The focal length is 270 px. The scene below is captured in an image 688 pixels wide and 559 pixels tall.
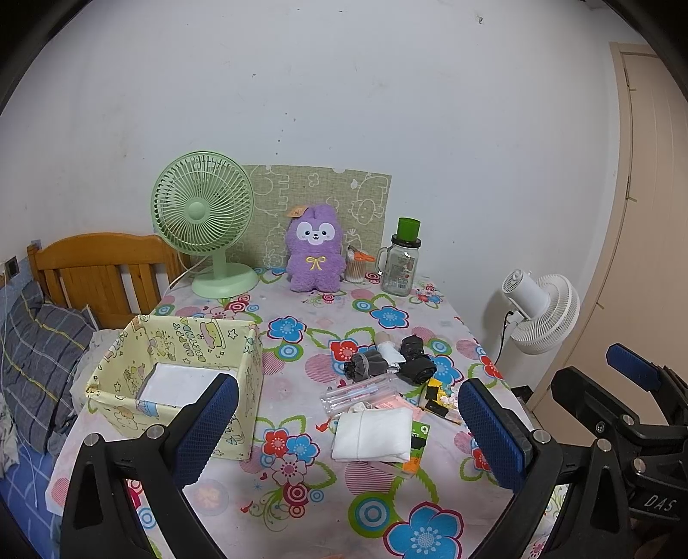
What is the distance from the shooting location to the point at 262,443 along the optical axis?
0.272m

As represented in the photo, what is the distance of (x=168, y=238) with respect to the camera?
43.7 centimetres

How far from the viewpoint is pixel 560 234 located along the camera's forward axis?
0.758 metres

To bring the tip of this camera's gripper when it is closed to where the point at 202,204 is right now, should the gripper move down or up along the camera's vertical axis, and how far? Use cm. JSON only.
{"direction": "up", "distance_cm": 20.9}

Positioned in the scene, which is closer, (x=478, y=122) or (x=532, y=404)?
(x=478, y=122)

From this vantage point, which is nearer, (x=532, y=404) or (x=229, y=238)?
(x=229, y=238)

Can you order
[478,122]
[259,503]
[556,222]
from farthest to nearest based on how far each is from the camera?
1. [556,222]
2. [478,122]
3. [259,503]

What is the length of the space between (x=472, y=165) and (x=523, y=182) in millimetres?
215

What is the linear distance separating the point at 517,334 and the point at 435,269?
13.88 inches

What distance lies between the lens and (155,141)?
1.598 feet

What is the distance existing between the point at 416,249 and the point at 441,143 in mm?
322

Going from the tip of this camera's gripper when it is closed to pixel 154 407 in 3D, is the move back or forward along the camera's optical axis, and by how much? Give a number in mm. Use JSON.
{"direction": "forward", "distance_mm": 55}

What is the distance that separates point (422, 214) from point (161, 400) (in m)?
0.733

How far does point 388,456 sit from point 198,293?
1.751 ft

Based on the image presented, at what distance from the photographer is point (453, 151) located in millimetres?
607

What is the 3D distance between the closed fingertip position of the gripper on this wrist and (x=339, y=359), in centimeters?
30.2

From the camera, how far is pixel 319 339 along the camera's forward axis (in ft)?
1.536

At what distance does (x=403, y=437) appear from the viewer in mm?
250

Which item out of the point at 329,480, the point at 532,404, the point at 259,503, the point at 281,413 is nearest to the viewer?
the point at 259,503

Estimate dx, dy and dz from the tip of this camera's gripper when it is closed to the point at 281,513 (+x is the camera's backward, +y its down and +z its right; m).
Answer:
(-0.069, 0.183, -0.067)

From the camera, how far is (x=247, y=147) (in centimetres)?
55.4

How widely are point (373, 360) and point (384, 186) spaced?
0.474 metres

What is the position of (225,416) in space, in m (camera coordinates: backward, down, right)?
(-0.092, 0.047, -0.049)

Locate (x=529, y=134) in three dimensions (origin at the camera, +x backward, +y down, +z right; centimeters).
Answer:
(-57.1, -53.5, 59.1)

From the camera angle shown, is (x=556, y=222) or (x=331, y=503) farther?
(x=556, y=222)

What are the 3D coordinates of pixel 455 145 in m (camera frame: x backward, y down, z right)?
(-0.599, -0.430, 0.301)

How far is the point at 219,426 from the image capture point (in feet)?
0.279
